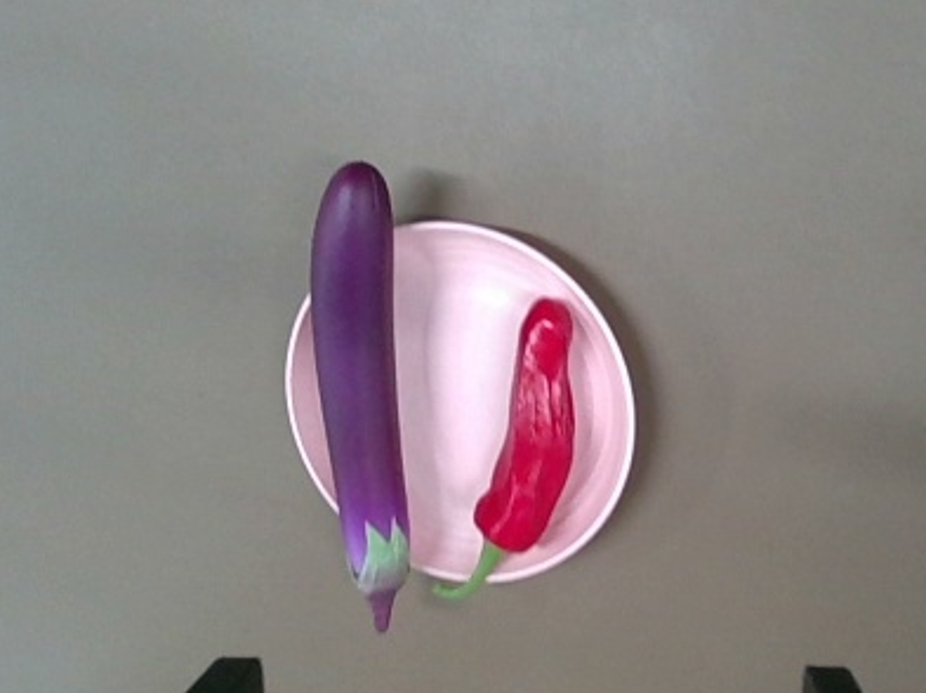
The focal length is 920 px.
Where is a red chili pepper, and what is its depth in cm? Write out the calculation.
Pixel: (533, 460)
Opposite edges: (502, 448), (569, 470)
Size in the image = √((569 - 502)² + (470 - 448)²) = 71 px
Actual size ≈ 3.6 cm
Distance = focal length · actual size / size in the image = 920 · 3.6 / 71 = 46.6 cm
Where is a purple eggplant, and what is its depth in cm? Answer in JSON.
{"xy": [352, 234], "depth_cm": 42.4}
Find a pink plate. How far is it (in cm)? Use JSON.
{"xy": [472, 281], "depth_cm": 48.3}
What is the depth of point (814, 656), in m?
0.50
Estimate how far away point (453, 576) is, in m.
0.51
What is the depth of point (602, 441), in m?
0.48
